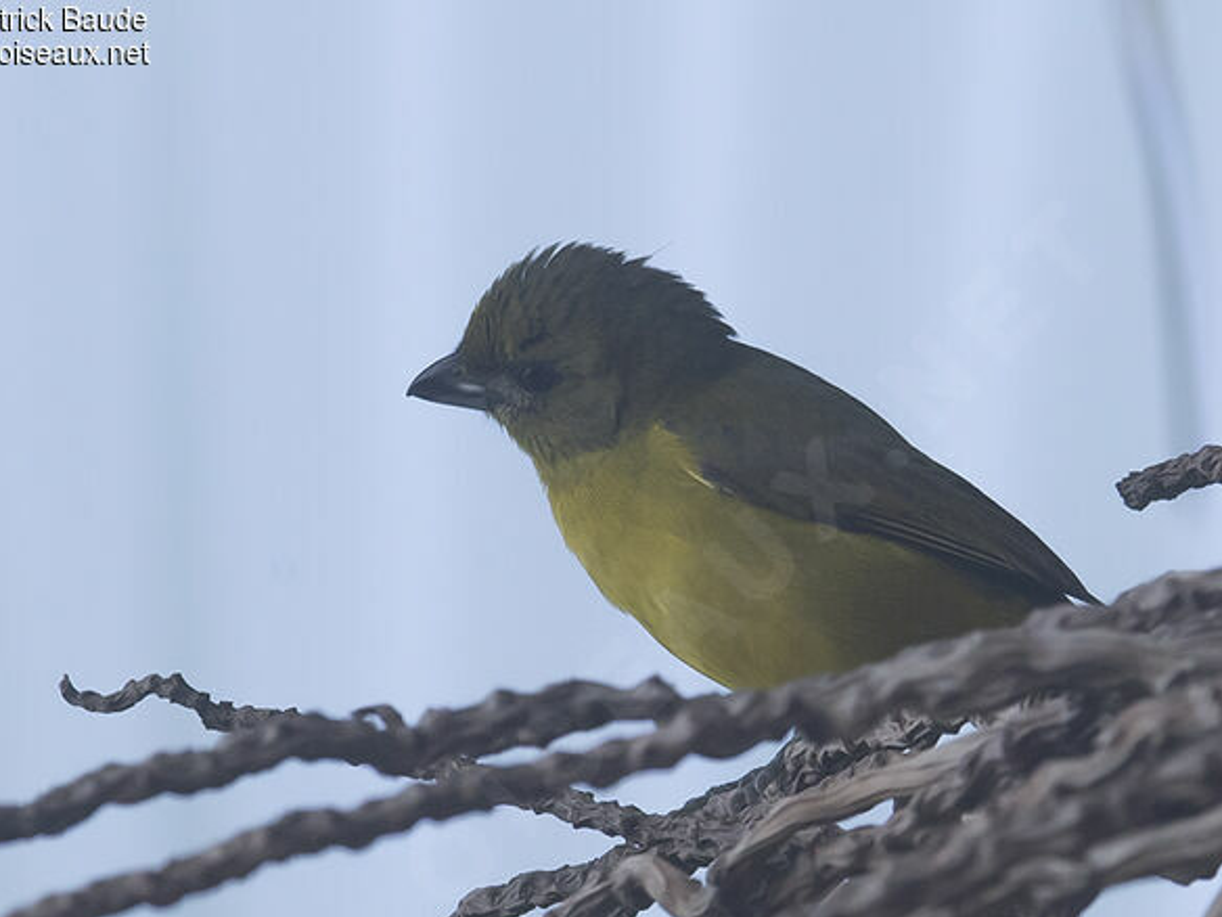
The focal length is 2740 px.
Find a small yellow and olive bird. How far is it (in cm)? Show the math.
Position in the image: (729, 478)
Edge pixels: (471, 321), (1093, 604)
Span in pixels = sqrt((1093 - 471)**2 + (604 - 321)**2) = 683 px
Physical span ~ 7.4 cm
Depth = focal length * physical span / span in pixels = 2740 * 7.4 / 683 = 29.7 cm
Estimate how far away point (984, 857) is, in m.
0.148
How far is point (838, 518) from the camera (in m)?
0.293
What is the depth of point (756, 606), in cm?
27.8
